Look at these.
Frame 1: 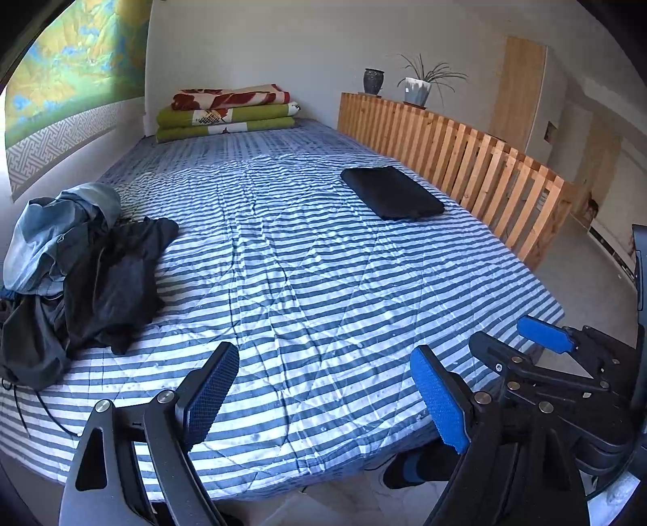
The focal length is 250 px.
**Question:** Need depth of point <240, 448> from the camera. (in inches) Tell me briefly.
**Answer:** Estimated at 8.1 in.

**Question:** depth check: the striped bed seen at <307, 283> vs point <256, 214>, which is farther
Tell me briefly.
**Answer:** Point <256, 214> is the more distant one.

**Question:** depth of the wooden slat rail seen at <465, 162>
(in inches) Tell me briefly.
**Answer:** Looks like 26.3 in.

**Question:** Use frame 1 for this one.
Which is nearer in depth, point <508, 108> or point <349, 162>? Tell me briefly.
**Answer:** Point <349, 162> is in front.

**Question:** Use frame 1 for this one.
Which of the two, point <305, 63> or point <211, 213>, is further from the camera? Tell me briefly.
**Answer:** It's point <305, 63>.

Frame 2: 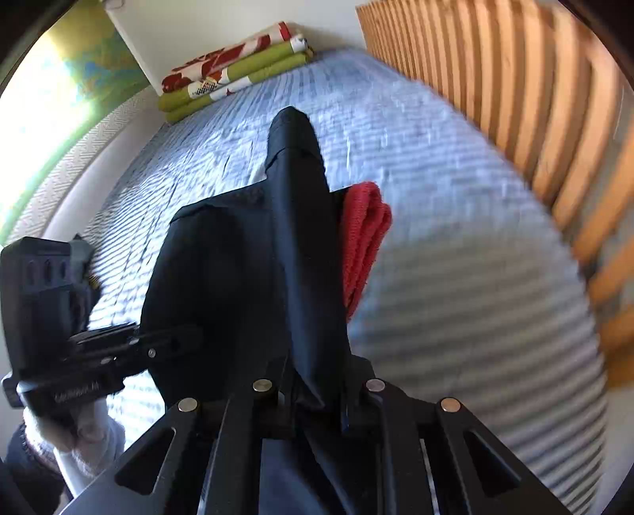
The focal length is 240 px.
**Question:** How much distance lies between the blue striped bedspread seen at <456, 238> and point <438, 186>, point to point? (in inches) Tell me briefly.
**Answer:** approx 3.1 in

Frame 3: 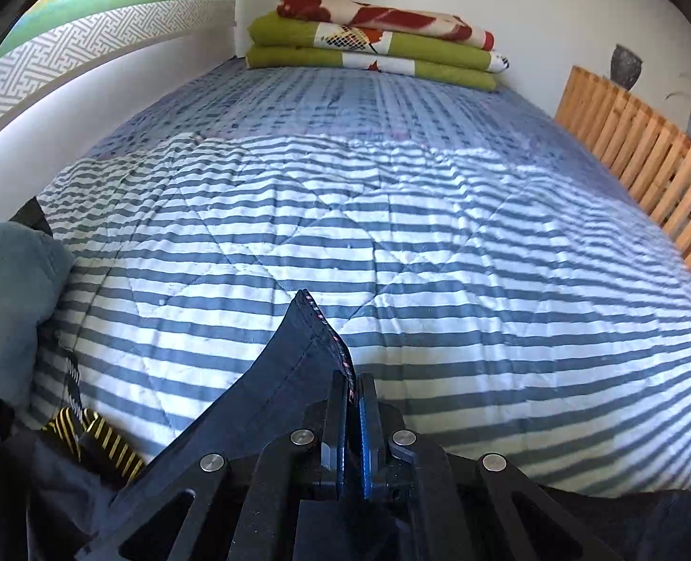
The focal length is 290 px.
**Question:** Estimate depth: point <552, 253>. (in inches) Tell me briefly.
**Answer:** Depth: 9.4 in.

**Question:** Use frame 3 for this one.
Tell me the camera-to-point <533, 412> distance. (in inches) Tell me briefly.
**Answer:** Estimated at 5.7 in.

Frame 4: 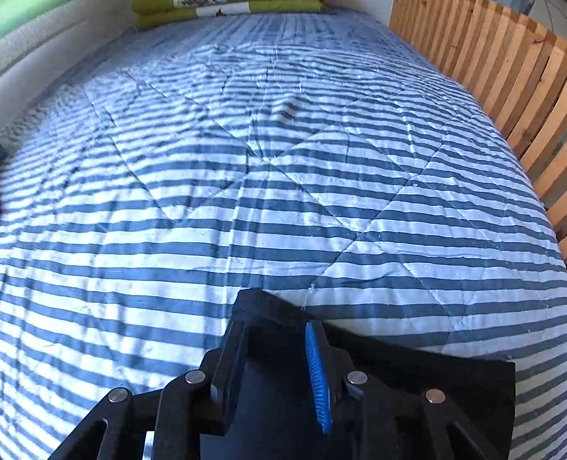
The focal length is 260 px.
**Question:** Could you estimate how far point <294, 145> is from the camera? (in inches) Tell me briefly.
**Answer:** 9.7 in.

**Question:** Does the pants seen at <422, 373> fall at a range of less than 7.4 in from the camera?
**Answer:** Yes

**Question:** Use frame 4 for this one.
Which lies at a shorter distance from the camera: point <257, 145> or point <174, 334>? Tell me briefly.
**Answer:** It looks like point <174, 334> is nearer.

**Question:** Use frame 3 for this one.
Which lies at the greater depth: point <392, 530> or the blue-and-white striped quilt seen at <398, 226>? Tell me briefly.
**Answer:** Looks like the blue-and-white striped quilt seen at <398, 226>.

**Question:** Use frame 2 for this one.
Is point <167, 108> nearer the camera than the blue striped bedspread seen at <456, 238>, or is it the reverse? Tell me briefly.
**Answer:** The nearer one is the blue striped bedspread seen at <456, 238>.

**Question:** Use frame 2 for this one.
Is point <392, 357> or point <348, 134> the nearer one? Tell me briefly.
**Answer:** Point <392, 357> is nearer.

